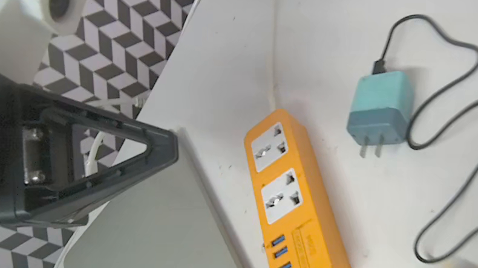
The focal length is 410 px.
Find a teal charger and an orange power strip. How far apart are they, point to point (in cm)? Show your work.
Teal charger: at (382, 102), depth ≈ 29.7 cm
Orange power strip: at (309, 265), depth ≈ 27.4 cm
Offset across the image ≈ 12.1 cm
Depth offset = 29.7 − 27.4 = 2.3 cm
Total distance = √(offset across the image² + depth offset²) = √(12.1² + 2.3²) = 12.3 cm
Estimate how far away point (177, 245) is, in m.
0.381
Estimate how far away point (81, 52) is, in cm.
56.2
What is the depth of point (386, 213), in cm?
28.9
